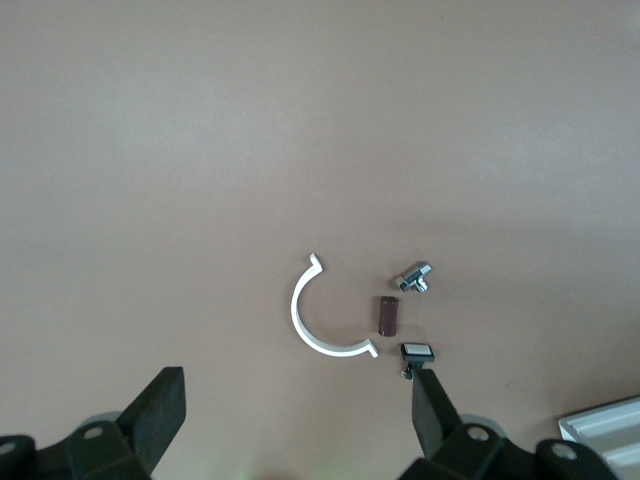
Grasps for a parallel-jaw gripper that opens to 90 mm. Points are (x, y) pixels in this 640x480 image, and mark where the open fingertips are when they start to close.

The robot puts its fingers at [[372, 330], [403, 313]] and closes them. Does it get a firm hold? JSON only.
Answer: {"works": true}

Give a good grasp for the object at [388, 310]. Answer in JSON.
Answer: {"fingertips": [[372, 314], [401, 316]]}

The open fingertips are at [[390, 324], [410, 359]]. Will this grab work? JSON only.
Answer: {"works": false, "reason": "finger_hits_object"}

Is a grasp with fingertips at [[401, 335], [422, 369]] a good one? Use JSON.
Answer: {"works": true}

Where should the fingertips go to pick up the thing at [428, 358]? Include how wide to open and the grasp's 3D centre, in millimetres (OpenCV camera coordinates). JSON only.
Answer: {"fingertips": [[415, 365], [416, 339]], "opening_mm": 49, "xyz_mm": [158, 184, 657]}

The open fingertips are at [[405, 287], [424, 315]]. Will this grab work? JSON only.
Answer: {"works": false, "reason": "finger_hits_object"}

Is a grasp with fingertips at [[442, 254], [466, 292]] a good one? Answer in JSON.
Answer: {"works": false, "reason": "misses"}

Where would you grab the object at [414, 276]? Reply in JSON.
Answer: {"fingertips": [[407, 265], [425, 293]]}

